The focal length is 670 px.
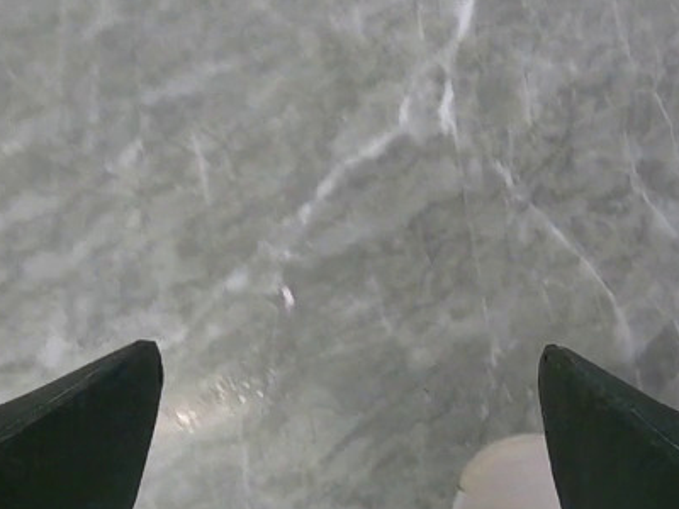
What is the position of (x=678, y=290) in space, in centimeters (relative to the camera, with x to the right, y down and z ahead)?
(11.9, 1.3, 22.7)

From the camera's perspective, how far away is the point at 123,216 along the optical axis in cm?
25.6

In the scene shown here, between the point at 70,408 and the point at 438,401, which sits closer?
the point at 70,408

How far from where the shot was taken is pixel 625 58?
0.249 m

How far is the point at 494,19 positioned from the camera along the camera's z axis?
25.8 centimetres

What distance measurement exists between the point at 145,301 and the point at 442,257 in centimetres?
11.0

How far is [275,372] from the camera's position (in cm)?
23.7

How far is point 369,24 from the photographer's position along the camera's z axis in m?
0.263

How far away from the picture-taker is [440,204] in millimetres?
244

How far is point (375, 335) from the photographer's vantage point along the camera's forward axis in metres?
0.236

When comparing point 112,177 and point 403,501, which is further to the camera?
point 112,177

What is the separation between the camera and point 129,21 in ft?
0.902

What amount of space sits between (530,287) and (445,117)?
7.1 cm

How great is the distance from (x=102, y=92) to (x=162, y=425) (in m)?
0.132

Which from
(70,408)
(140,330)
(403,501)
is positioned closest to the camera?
(70,408)

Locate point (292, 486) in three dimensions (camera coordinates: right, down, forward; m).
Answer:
(-0.016, 0.080, 0.227)

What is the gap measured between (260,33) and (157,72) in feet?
0.143

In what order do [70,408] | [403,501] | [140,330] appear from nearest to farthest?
[70,408], [403,501], [140,330]

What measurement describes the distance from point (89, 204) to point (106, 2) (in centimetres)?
8.6

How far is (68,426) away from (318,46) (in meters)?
0.193

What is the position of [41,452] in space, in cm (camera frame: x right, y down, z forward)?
(-4.4, 2.9, 9.9)

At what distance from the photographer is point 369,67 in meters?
0.259

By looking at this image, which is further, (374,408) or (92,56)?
(92,56)
